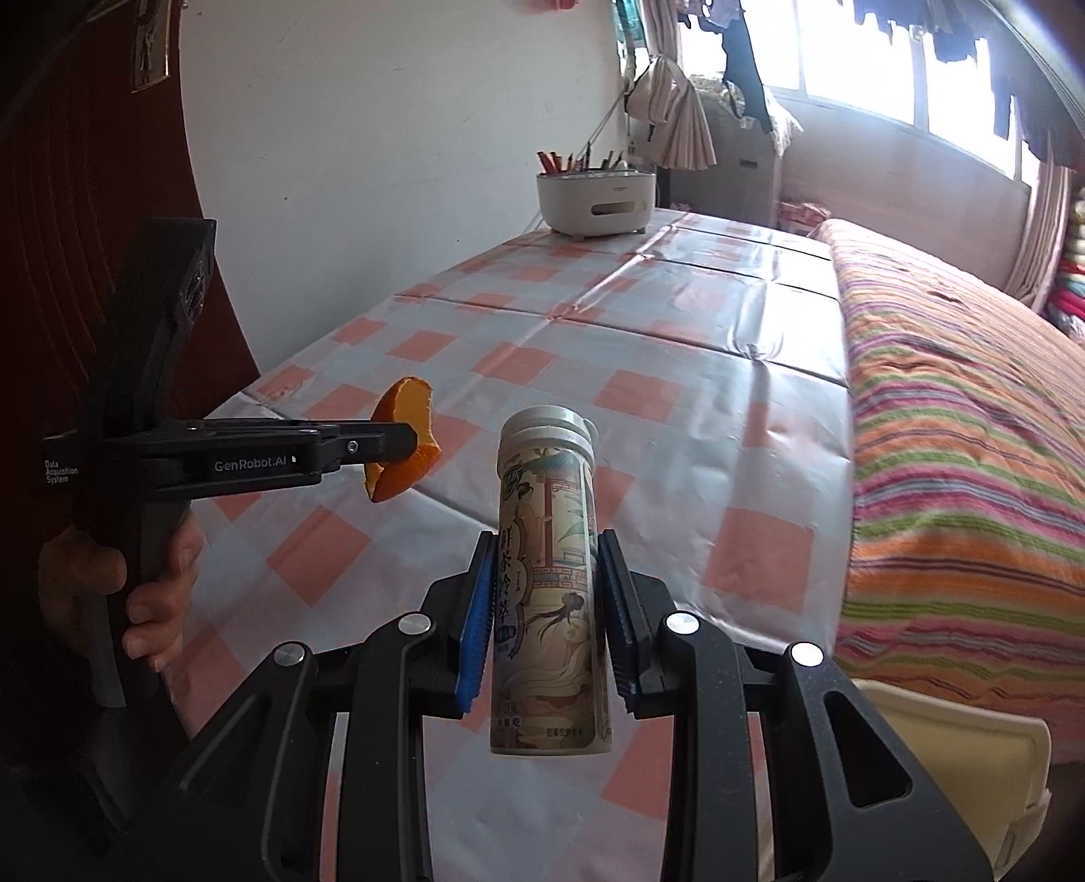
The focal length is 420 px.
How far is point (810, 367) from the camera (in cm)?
32.2
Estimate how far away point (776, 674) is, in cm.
6.5
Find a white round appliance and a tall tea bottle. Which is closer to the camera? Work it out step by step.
White round appliance: pixel (597, 193), depth: about 59.4 cm
Tall tea bottle: pixel (548, 590), depth: about 9.7 cm
Depths: 9.7 < 59.4
Closer to the camera: tall tea bottle
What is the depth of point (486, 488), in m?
0.247
